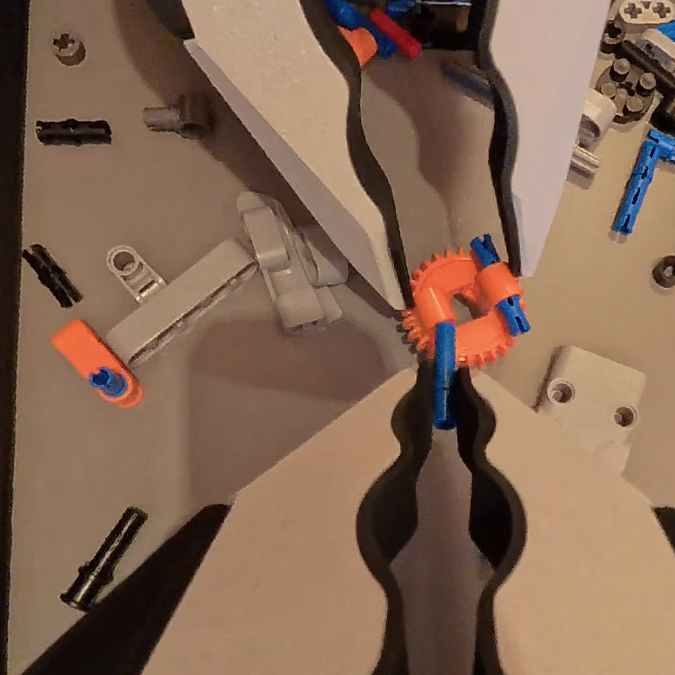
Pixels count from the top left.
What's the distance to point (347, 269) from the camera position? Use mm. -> 174 mm
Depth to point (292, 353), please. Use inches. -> 7.0 in
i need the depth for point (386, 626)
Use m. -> 0.073 m
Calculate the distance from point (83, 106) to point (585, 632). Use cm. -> 18.0 cm
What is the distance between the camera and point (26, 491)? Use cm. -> 17.1 cm
